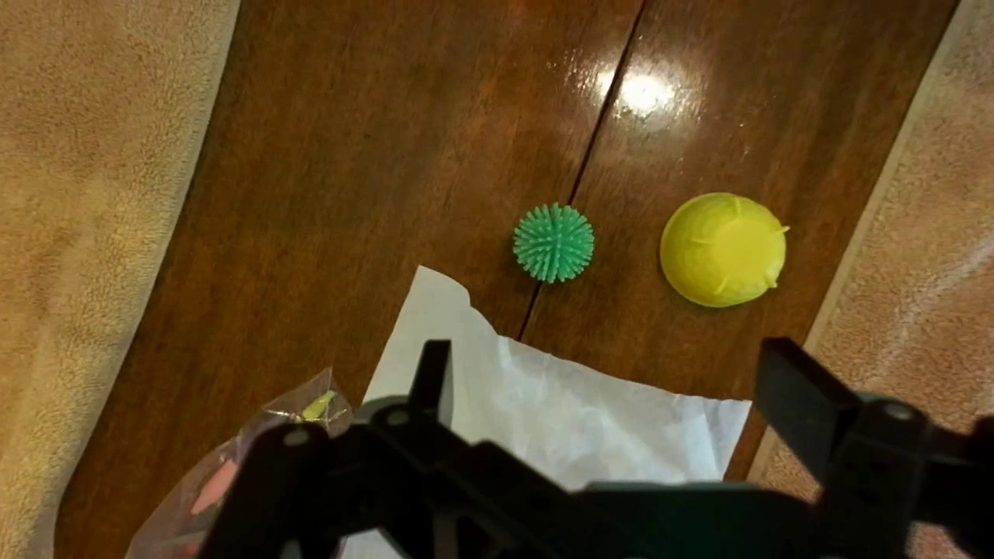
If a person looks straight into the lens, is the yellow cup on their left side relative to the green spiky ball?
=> Yes.
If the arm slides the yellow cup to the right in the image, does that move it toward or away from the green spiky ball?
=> Away from.
